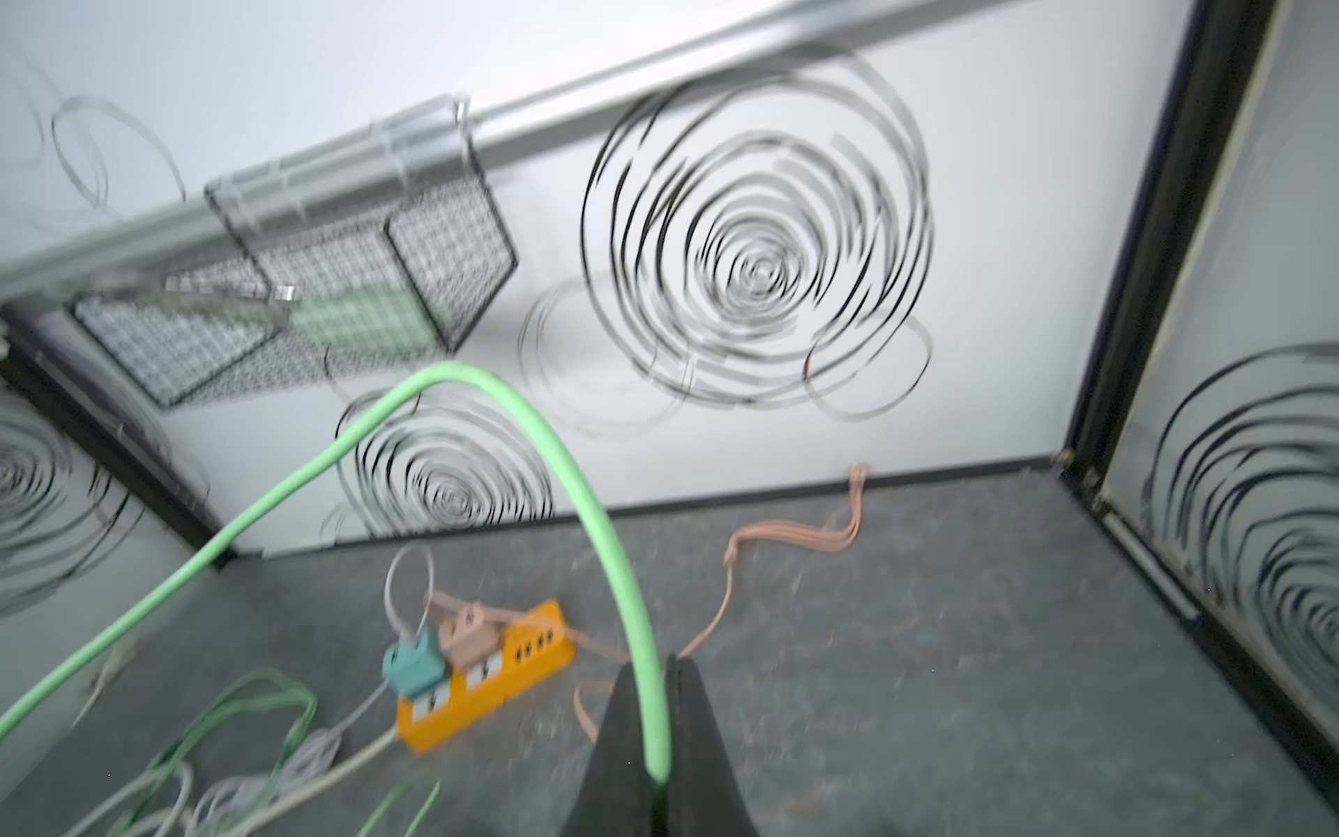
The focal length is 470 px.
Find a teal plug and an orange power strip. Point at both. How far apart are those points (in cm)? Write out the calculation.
Teal plug: at (411, 667), depth ≈ 40.4 cm
Orange power strip: at (537, 652), depth ≈ 43.0 cm
Offset in the image plane ≈ 10.2 cm
Depth offset = 43.0 − 40.4 = 2.6 cm
Distance = √(offset in the image plane² + depth offset²) = √(10.2² + 2.6²) = 10.5 cm
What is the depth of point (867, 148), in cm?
38.5
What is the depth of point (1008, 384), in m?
0.478
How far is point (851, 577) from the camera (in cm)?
44.1
